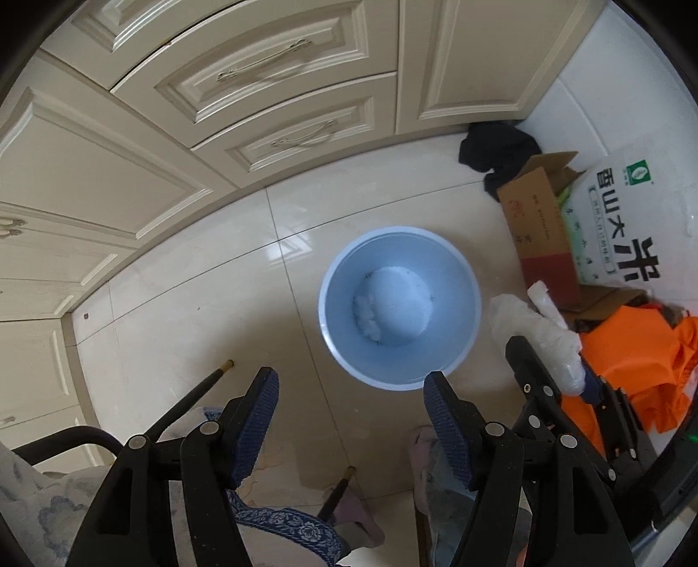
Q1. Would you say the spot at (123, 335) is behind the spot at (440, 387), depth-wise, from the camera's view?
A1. Yes.

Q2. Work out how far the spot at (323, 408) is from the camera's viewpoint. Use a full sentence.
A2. The spot at (323, 408) sits 64.6 cm from the camera.

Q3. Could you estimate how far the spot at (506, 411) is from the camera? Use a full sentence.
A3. The range from the camera to the spot at (506, 411) is 61.2 cm.

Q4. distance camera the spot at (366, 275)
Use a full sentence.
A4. Measured from the camera, the spot at (366, 275) is 60.8 cm away.

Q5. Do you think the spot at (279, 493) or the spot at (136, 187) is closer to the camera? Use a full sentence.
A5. Between the spot at (279, 493) and the spot at (136, 187), the lens is nearest to the spot at (136, 187).

